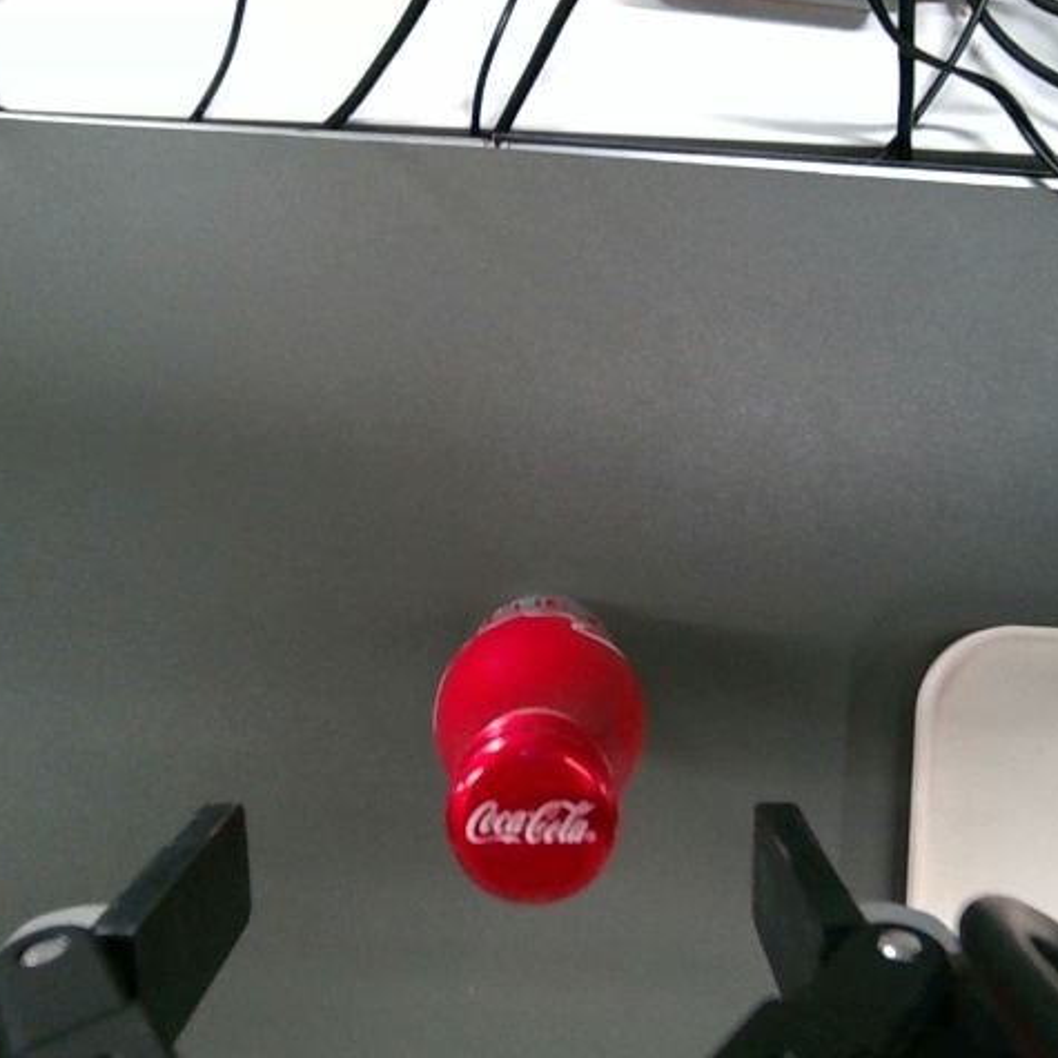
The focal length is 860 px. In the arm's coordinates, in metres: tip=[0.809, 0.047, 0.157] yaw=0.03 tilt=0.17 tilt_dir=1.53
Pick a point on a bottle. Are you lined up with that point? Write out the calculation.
Bottle: pixel (540, 713)
Where the gripper would land: (490, 819)
Gap right in the image ≈ 0.009 m
Gap up in the image ≈ 0.020 m
Image right, in the arm's axes = (cos(yaw), sin(yaw)) = (cos(0.03), sin(0.03)) = (1.000, 0.030)
Image up, in the arm's axes = (-sin(yaw), cos(yaw)) = (-0.030, 1.000)
Move = gap right · image right + gap up · image up = 0.009 · (1.000, 0.030) + 0.020 · (-0.030, 1.000) = (0.008, 0.020) m
Target = tip + move = (0.809, 0.047) + (0.008, 0.020) = (0.817, 0.067) m
Distance to move = √(0.008² + 0.020²) = 0.022 m
Lined up (within 0.02 m)? 0.022 ≥ 0.02, so no
